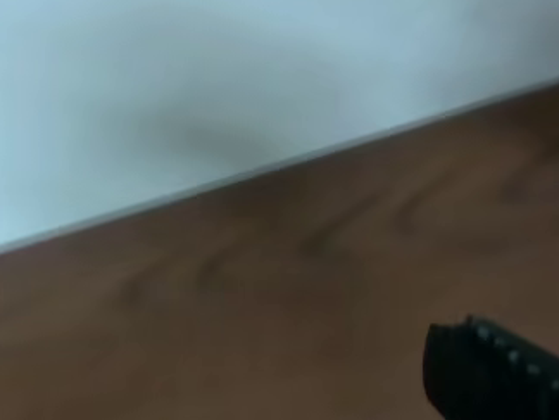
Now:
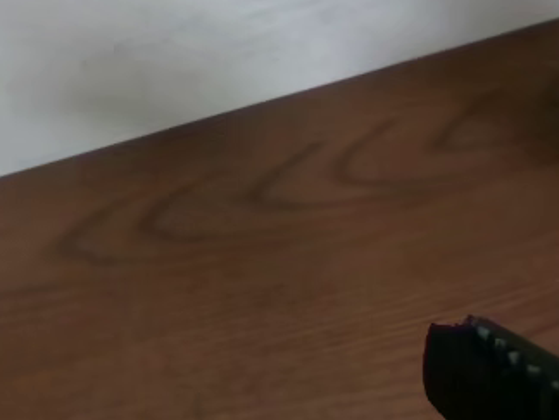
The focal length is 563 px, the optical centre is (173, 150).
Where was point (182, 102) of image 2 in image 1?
[240, 153]
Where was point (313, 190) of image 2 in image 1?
[375, 241]
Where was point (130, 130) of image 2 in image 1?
[190, 181]
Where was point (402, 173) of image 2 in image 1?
[471, 222]
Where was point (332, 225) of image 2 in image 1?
[395, 277]
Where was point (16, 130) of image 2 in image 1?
[82, 183]
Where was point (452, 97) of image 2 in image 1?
[525, 141]
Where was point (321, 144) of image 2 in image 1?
[384, 192]
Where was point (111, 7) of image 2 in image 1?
[164, 69]
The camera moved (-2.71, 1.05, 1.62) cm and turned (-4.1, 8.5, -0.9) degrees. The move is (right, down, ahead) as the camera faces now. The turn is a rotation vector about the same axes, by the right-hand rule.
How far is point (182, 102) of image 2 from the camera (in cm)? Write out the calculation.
Match in image 1: (240, 153)
Lens distortion: small
With the camera's turn undone = (240, 153) rotated by (4.1, -8.5, 0.9) degrees = (156, 113)
Parallax in x = 156 − 182 = -26 px
Pixels from centre = 156 − 173 = -17 px
Depth = (focal length × move right − pixels from centre × move ahead) / parallax = (563 × (-2.71) − (-17) × 1.62) / (-26) = (-1525.73 − (-27.54)) / (-26) = -1498.19 / (-26) = 57.6 cm
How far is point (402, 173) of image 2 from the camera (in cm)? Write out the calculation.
Match in image 1: (471, 222)
Lens distortion: small
With the camera's turn undone = (471, 222) rotated by (4.1, -8.5, 0.9) degrees = (369, 182)
Parallax in x = 369 − 402 = -33 px
Pixels from centre = 369 − 173 = 196 px
Depth = (focal length × move right − pixels from centre × move ahead) / parallax = (563 × (-2.71) − 196 × 1.62) / (-33) = (-1525.73 − 317.52) / (-33) = -1843.25 / (-33) = 55.9 cm
